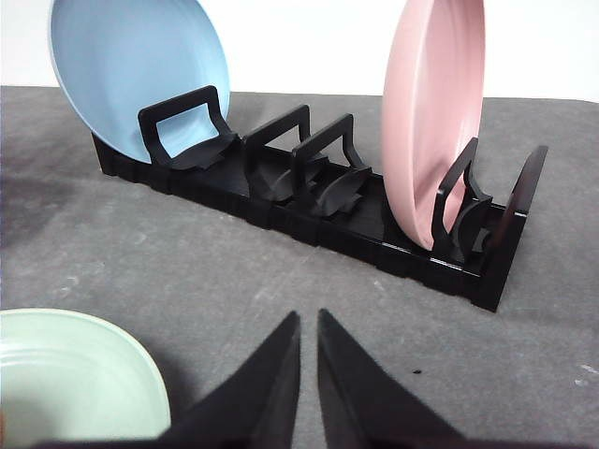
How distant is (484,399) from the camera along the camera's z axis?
0.770ft

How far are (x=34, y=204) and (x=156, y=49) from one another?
0.20 metres

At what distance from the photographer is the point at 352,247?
33.3 centimetres

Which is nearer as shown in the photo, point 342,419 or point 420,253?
point 342,419

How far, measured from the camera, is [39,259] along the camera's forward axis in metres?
0.33

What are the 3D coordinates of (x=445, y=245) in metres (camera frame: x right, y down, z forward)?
(0.099, 0.016, 0.304)

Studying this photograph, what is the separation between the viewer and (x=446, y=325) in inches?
11.01

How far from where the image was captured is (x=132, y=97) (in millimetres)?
428

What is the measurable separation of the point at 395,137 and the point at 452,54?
164 millimetres

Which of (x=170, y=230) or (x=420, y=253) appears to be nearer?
(x=420, y=253)

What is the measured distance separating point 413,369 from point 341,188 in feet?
0.59

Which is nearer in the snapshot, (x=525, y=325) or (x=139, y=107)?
(x=525, y=325)

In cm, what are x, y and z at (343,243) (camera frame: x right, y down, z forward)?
(2.9, 1.6, 33.5)

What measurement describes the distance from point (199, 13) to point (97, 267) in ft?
1.01

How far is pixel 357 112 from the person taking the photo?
625 mm

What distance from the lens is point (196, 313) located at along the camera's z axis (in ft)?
0.94

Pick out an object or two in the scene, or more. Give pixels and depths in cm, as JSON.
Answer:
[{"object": "upright blue plate", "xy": [141, 70], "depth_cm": 43.7}, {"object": "upright pink plate", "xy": [435, 112], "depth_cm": 36.1}, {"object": "black dish rack", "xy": [356, 220], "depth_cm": 37.7}]

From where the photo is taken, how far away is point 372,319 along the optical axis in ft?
0.93
